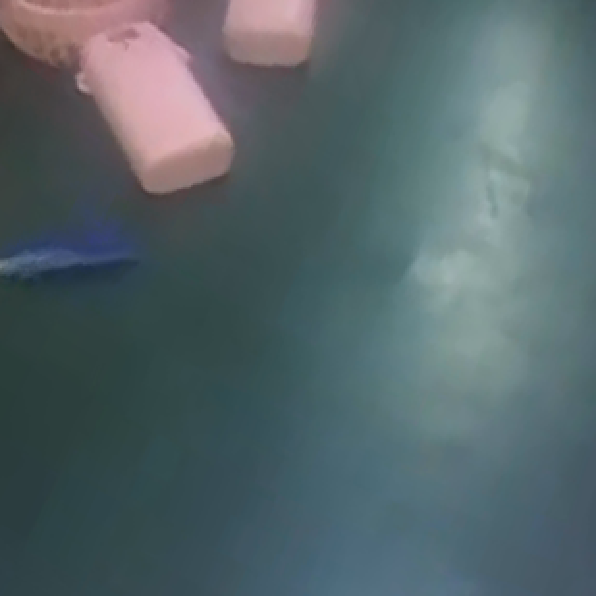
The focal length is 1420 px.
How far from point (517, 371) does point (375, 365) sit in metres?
0.056

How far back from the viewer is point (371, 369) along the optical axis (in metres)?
0.576

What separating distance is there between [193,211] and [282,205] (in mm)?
42

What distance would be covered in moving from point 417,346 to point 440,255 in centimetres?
4.5

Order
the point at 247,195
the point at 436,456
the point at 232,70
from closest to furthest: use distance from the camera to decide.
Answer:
the point at 436,456 < the point at 247,195 < the point at 232,70

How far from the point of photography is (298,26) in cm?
67.6

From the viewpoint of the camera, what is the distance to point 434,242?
1.997ft

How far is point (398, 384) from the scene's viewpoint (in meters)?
0.566

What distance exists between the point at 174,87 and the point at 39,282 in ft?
0.359

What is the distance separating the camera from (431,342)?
0.576 metres

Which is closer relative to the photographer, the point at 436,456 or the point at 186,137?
the point at 436,456

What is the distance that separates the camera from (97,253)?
23.32 inches

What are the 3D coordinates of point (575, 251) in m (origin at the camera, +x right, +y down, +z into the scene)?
(0.116, -0.020, 0.602)

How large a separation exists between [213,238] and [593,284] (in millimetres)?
158

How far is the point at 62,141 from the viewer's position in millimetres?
613

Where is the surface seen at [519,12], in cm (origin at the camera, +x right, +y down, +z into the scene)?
(16.8, -21.7, 108.6)

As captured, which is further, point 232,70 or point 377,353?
point 232,70

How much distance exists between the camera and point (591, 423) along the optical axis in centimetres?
54.4

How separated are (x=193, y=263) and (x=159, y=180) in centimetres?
4.6

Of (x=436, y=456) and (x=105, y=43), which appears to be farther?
(x=105, y=43)

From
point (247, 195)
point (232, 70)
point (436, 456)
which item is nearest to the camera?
point (436, 456)

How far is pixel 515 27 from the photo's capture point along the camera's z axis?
43.46 inches

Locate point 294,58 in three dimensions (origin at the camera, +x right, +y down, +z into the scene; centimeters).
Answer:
(-0.2, -11.7, 68.9)
